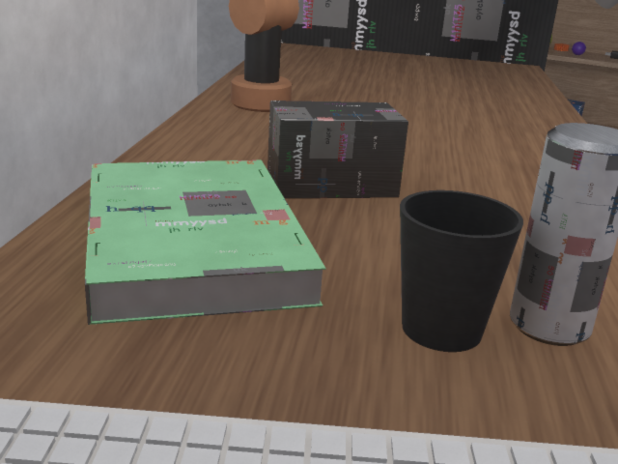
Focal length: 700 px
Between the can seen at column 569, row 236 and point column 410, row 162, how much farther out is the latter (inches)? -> 14.1 in.
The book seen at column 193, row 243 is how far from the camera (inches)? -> 19.1 in.
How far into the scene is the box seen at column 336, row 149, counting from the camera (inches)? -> 25.2 in.
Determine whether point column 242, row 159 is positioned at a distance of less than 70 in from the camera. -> Yep.
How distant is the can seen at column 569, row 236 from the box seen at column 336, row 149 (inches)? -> 10.6 in.
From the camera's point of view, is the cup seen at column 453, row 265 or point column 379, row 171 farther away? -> Point column 379, row 171.
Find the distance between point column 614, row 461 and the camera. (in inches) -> 12.9 in.
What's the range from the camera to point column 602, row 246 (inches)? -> 16.4 in.
